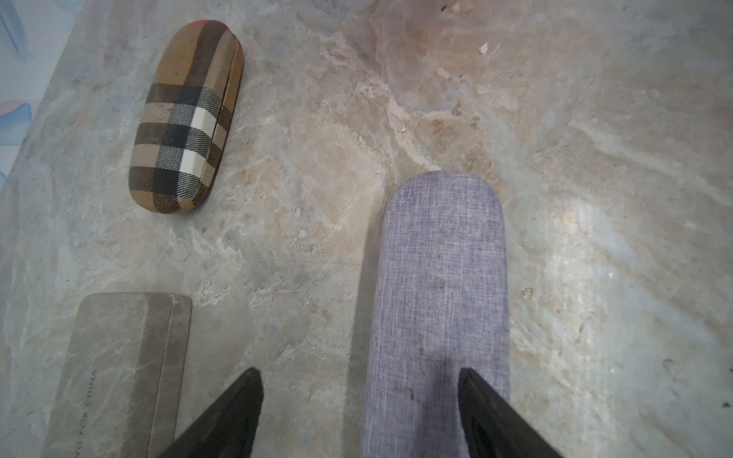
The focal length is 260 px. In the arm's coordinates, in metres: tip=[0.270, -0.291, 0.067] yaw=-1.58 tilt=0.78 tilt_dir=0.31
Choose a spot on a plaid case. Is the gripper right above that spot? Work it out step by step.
Plaid case: pixel (192, 96)
Where the gripper would land: (375, 366)
Error right in the picture ≈ -0.139 m
Error up in the picture ≈ 0.170 m
Picture right, in the arm's axes = (cos(yaw), sin(yaw)) = (cos(-1.58), sin(-1.58)) = (-0.009, -1.000)
Picture up, in the arm's axes = (-sin(yaw), cos(yaw)) = (1.000, -0.009)
Move = error right × picture right + error up × picture up = -0.139 × (-0.009, -1.000) + 0.170 × (1.000, -0.009) = (0.171, 0.137) m
Goal = tip + move = (0.270, -0.291) + (0.171, 0.137) = (0.441, -0.154) m
Distance to move = √(0.171² + 0.137²) = 0.219 m
Lined up (within 0.02 m)? 0.219 ≥ 0.02, so no
